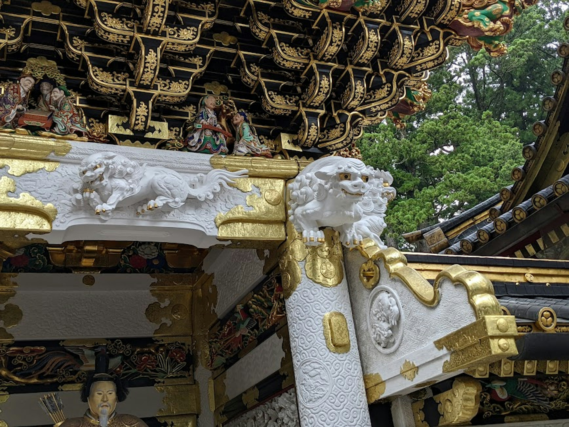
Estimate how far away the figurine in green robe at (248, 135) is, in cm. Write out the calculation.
Edge pixels: (241, 110), (241, 155)
Actual size ≈ 32.2 cm
Size in the image = 155 - 110 = 45 px
Focal length ≈ 610 px
Distance = focal length × actual size / size in the image = 610 × 32.2 / 45 = 436.5 cm
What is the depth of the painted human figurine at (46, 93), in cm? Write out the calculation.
Edge pixels: (47, 79), (43, 111)
Actual size ≈ 19.9 cm
Size in the image = √((47 - 43)² + (111 - 79)²) = 32 px
Distance = focal length × actual size / size in the image = 610 × 19.9 / 32 = 379.3 cm
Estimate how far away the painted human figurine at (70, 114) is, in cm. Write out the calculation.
Edge pixels: (63, 85), (71, 134)
Actual size ≈ 30.8 cm
Size in the image = √((71 - 63)² + (134 - 85)²) = 50 px
Distance = focal length × actual size / size in the image = 610 × 30.8 / 50 = 375.8 cm
